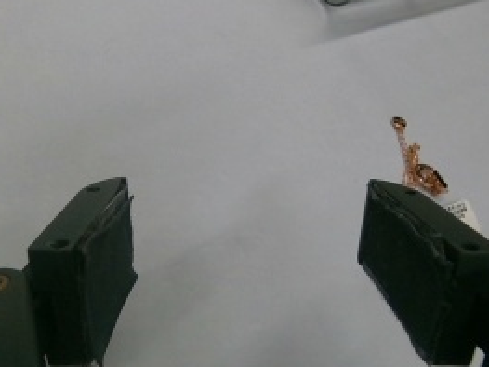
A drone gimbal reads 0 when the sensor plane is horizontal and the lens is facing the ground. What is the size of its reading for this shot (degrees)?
35°
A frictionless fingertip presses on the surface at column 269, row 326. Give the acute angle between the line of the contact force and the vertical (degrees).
0°
